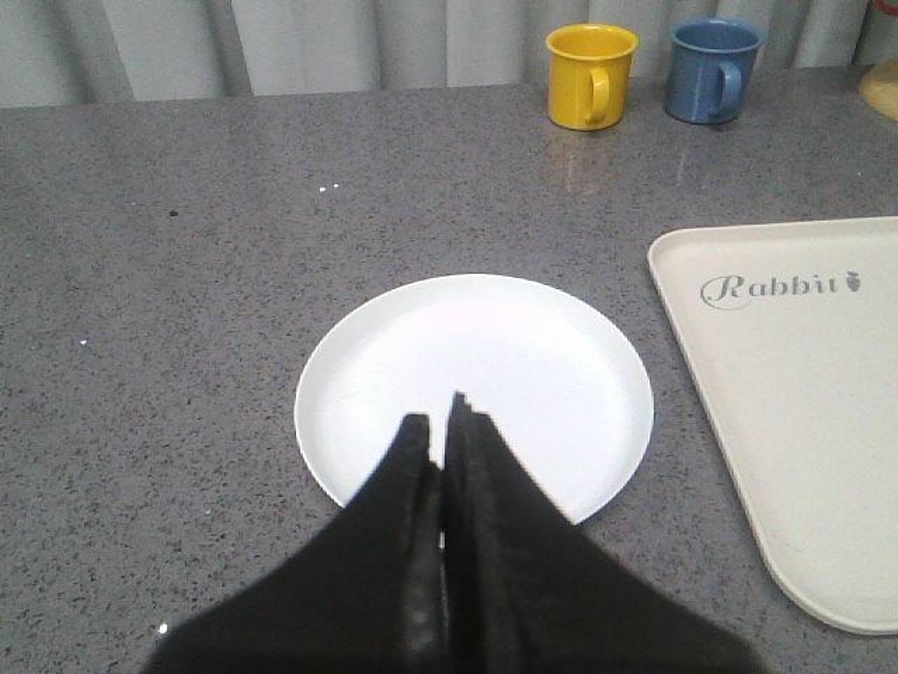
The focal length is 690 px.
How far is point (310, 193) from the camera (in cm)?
55.4
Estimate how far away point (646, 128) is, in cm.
60.9
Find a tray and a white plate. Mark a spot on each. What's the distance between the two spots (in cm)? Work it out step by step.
Tray: at (783, 309), depth ≈ 41.6 cm
White plate: at (538, 361), depth ≈ 40.0 cm
Gap in the image plane ≈ 15.2 cm
Depth gap = 41.6 − 40.0 = 1.6 cm
Total distance = √(gap in the image plane² + depth gap²) = √(15.2² + 1.6²) = 15.3 cm
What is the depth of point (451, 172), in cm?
57.0
